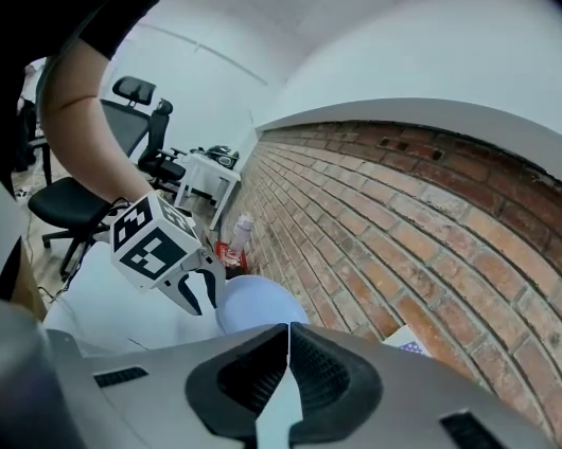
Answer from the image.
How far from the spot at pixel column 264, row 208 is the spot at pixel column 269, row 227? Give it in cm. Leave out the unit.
22.3
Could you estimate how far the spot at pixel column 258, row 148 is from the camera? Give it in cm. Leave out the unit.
221.9
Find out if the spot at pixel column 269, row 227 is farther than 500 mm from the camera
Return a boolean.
true
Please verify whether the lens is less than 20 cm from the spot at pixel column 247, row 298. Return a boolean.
false
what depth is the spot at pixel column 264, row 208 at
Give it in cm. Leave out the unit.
111.0
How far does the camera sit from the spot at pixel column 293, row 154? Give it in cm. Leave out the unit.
109.4
